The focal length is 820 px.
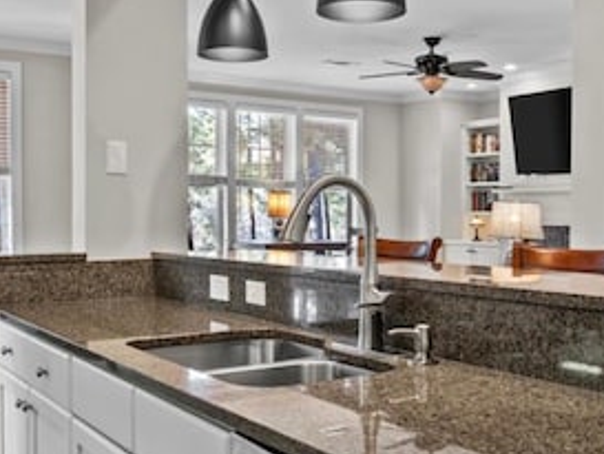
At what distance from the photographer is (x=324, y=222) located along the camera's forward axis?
10.0 meters

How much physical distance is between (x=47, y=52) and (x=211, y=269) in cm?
539

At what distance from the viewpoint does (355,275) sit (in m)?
2.17

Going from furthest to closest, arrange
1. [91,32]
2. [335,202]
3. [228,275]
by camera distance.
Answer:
[335,202], [91,32], [228,275]

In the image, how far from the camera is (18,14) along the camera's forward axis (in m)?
6.45

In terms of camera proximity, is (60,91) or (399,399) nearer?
(399,399)

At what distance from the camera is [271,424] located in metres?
1.30

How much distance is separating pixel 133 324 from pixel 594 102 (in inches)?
106

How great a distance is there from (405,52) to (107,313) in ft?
18.4

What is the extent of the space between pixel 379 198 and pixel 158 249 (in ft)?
23.3

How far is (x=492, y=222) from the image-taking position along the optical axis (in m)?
7.89

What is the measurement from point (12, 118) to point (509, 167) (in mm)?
5041

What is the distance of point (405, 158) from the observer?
1052 centimetres

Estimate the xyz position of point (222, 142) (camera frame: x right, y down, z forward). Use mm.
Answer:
(-884, -939, 9211)

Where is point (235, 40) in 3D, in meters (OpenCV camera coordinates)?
(-0.25, -0.71, 3.14)

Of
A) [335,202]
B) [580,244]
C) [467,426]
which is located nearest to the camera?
[467,426]

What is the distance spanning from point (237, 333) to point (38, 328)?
61cm

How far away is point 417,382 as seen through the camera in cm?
162

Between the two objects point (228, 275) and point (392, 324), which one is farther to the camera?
point (228, 275)

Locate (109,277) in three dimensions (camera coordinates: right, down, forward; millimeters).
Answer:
(-764, 204, 3292)

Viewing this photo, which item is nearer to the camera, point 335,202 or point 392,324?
point 392,324

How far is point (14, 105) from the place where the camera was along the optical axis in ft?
24.6

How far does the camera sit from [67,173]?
785cm
